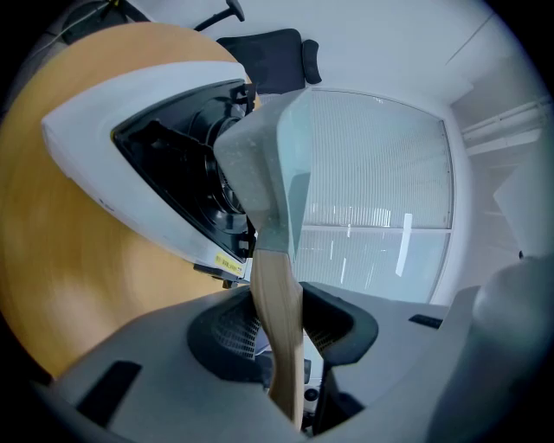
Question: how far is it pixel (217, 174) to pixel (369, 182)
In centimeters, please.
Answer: Straight line: 97.5 cm.

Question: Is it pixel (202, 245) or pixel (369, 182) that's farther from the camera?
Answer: Pixel (369, 182) is deeper.

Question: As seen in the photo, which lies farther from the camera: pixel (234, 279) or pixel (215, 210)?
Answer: Pixel (234, 279) is farther.

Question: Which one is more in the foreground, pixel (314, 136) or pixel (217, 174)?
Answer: Pixel (217, 174) is the nearer one.

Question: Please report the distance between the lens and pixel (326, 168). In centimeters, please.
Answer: Somewhere near 81.6 cm.

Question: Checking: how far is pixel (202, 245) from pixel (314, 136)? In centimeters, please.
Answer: About 97.4 cm, straight-line.

